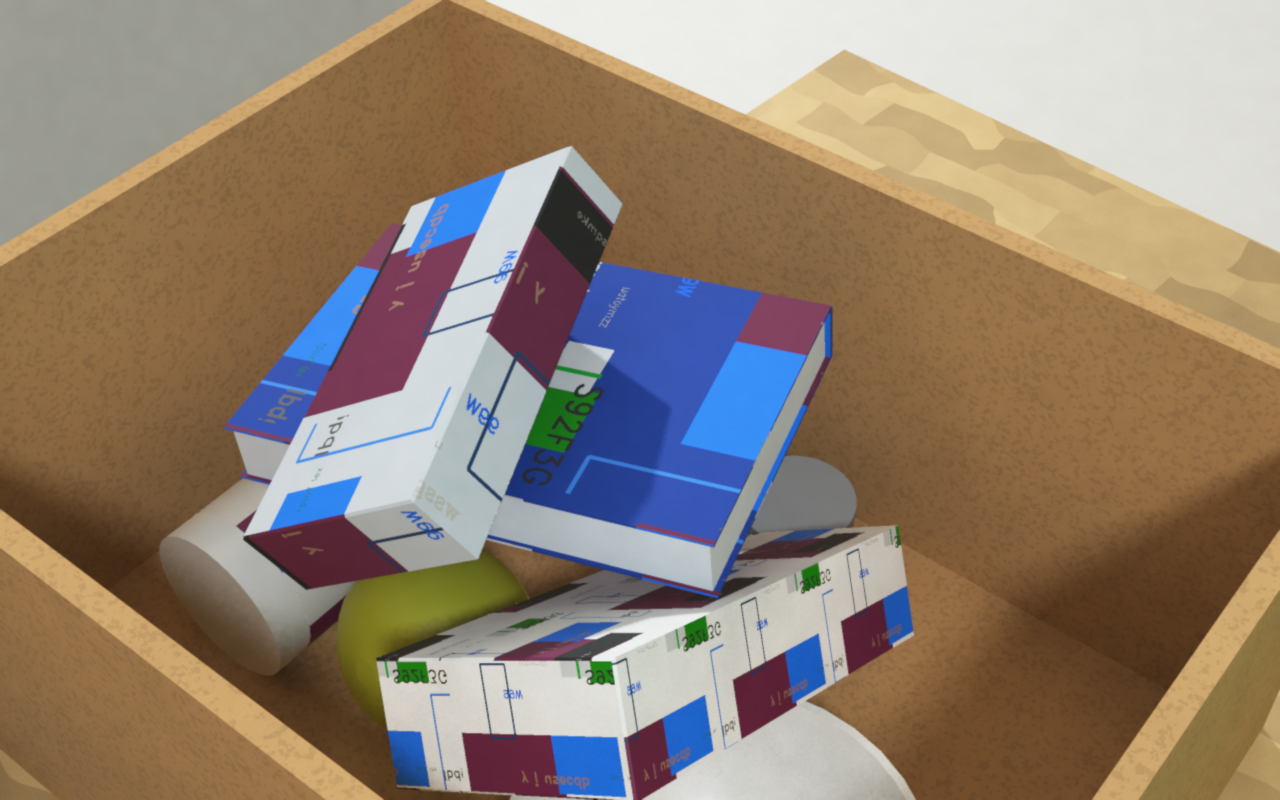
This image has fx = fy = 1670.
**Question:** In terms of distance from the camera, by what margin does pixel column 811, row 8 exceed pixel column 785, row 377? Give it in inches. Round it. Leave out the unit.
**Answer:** 67

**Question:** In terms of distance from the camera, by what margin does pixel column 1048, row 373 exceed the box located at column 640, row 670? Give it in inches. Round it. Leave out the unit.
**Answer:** 5

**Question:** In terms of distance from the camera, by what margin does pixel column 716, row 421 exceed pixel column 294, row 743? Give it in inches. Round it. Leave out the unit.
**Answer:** 4

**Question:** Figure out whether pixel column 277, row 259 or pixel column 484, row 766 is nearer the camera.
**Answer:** pixel column 484, row 766

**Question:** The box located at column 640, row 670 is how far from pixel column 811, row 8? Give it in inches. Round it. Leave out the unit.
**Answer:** 75

